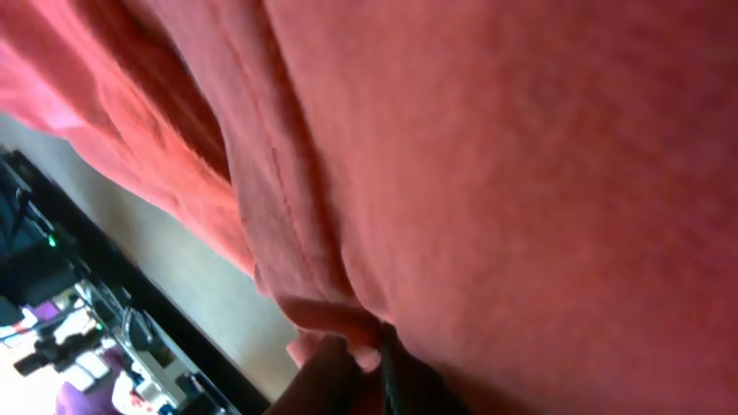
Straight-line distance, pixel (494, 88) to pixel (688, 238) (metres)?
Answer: Around 0.032 m
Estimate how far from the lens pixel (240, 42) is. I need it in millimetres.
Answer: Around 66 mm
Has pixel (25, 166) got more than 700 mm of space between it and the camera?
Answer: No
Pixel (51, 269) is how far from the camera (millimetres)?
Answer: Around 401 mm
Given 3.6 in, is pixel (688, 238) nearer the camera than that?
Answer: Yes
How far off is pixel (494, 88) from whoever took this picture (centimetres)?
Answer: Around 5.0 cm
